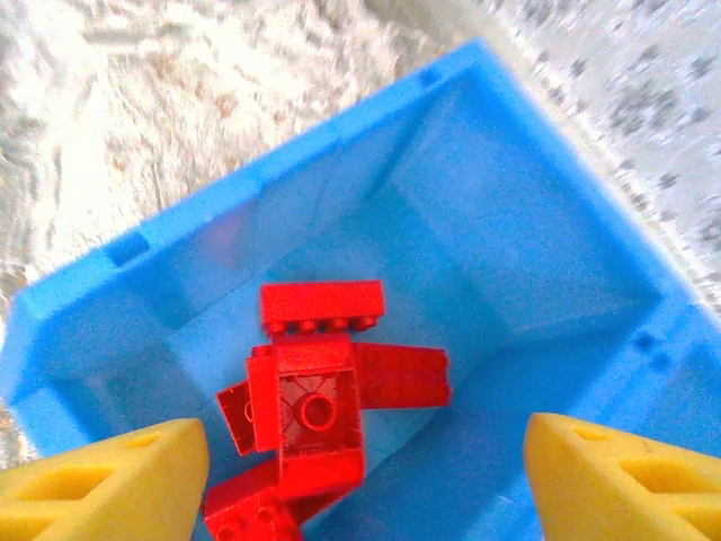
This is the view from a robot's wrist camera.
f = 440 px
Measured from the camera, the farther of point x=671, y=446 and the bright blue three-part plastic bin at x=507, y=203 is the bright blue three-part plastic bin at x=507, y=203.
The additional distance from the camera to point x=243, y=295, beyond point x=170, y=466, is 168 mm.
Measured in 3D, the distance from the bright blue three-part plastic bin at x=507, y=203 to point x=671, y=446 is 158 mm.
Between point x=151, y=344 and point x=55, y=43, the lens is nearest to point x=151, y=344.
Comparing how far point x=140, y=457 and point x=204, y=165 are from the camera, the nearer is point x=140, y=457.
